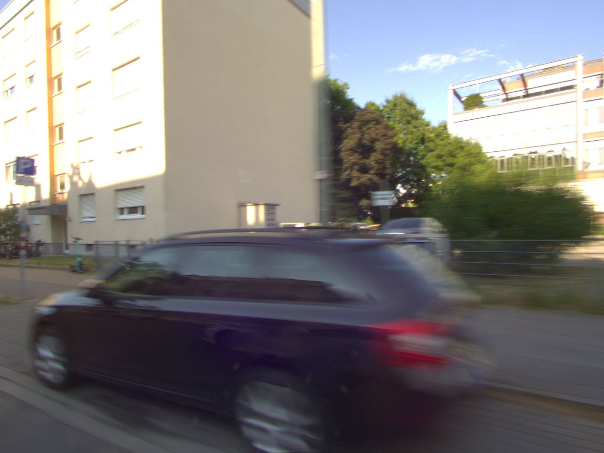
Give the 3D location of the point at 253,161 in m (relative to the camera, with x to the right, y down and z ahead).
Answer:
(-2.62, -3.35, 20.02)

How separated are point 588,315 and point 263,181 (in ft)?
54.4

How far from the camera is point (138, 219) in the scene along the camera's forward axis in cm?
1644

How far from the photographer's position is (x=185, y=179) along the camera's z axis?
16.2m

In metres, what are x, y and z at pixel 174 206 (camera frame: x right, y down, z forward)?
(-5.47, -0.84, 15.76)

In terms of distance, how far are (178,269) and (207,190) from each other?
15024 millimetres

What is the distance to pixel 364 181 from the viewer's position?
2429 cm

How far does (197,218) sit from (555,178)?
43.9 feet

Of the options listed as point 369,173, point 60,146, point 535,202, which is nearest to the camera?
point 535,202

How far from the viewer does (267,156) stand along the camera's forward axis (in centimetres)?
2100

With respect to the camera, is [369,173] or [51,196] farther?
[369,173]

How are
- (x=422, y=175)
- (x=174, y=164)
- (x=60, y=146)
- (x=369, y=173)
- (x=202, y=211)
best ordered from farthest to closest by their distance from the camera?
(x=422, y=175), (x=369, y=173), (x=60, y=146), (x=202, y=211), (x=174, y=164)

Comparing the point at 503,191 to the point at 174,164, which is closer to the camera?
the point at 503,191

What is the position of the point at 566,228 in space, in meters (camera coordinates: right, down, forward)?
(5.45, 0.05, 7.85)

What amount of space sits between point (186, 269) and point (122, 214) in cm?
1648

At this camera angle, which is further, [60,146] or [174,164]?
[60,146]

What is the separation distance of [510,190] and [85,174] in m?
19.3

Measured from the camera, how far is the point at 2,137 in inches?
1007

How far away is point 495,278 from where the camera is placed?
28.1ft

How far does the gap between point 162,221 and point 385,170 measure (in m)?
15.6

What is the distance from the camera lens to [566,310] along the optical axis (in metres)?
6.19

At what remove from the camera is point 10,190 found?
2488 centimetres

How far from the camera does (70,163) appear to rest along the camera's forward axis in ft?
65.7
